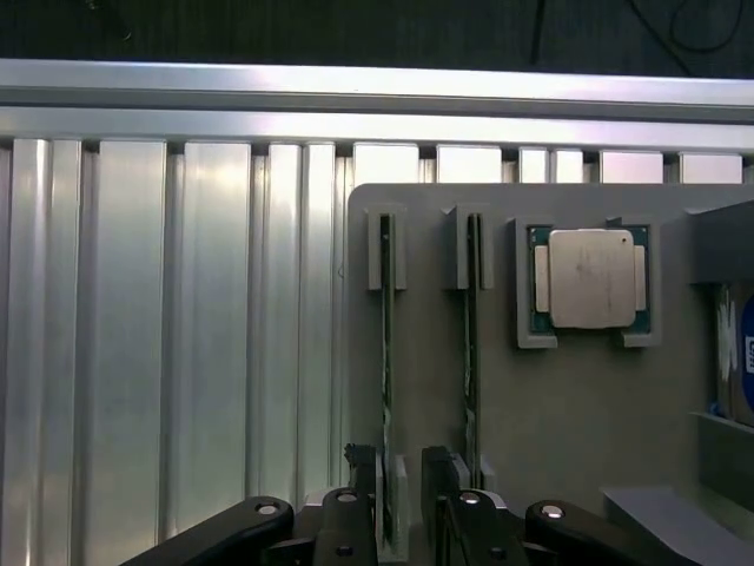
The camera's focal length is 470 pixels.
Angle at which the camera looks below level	87°
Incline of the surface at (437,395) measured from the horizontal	1°
